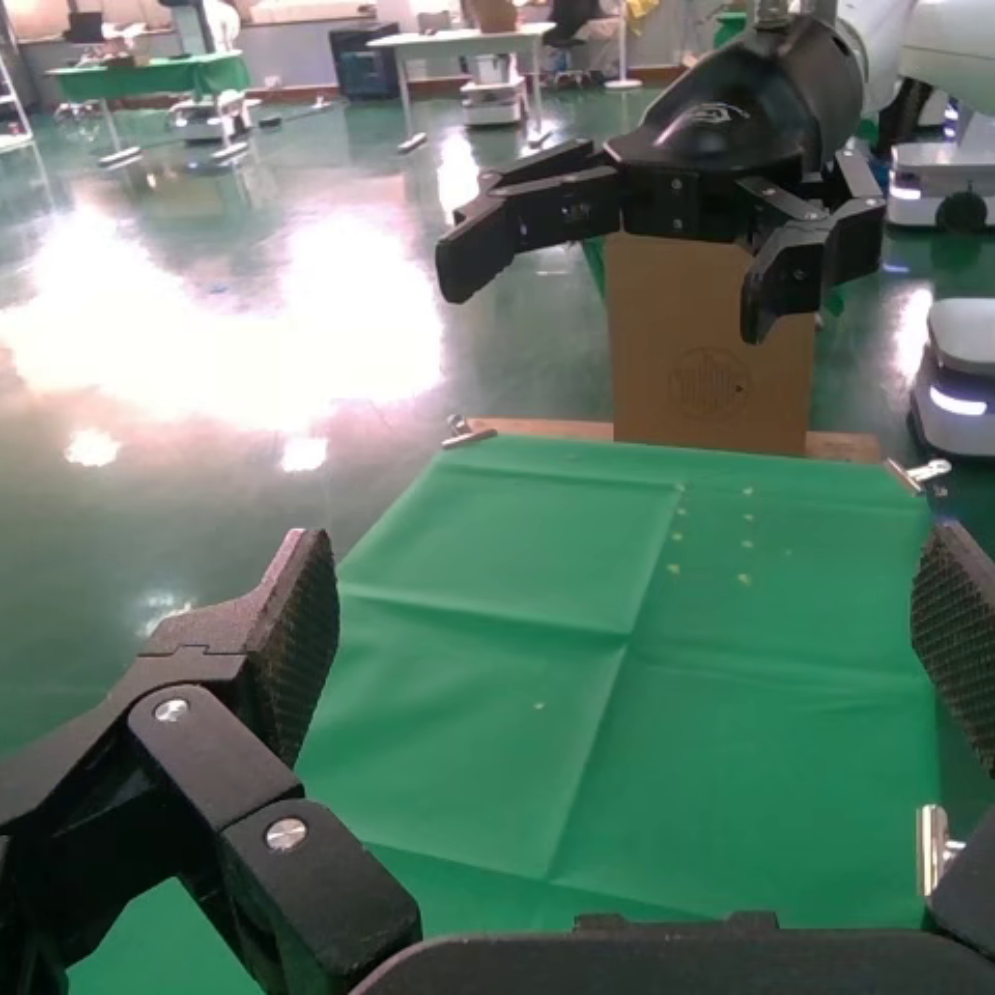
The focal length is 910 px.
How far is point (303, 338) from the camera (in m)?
3.108
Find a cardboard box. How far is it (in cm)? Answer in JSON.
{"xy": [714, 392], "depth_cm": 180.0}
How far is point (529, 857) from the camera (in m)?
0.654
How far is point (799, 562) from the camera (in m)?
0.941
